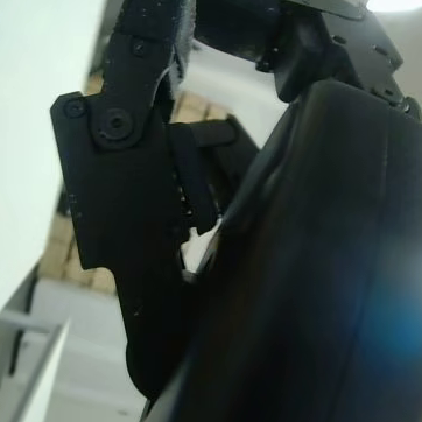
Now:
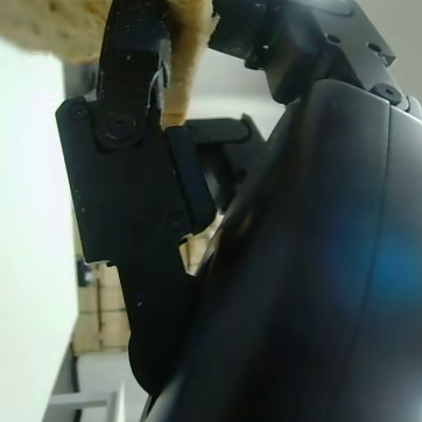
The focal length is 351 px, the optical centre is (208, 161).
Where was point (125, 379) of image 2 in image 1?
[74, 315]
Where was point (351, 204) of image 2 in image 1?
on the gripper
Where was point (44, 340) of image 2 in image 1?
[1, 271]
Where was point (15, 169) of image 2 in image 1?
[19, 102]
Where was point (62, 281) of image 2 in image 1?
[36, 219]
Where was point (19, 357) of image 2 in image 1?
out of view
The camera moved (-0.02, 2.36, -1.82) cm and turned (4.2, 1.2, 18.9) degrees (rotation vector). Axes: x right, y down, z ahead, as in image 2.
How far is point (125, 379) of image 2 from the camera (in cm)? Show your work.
In image 1: (74, 315)
Lens distortion: small
Corrected for the turn = (74, 315) rotated by (-4.2, -1.2, -18.9) degrees = (124, 386)
Parallax in y = 386 - 379 = 7 px, too small to triangulate
Depth: about 301.7 cm
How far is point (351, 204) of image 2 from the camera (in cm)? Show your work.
In image 1: it moves with the camera, so can't triangulate
Depth: about 6.2 cm
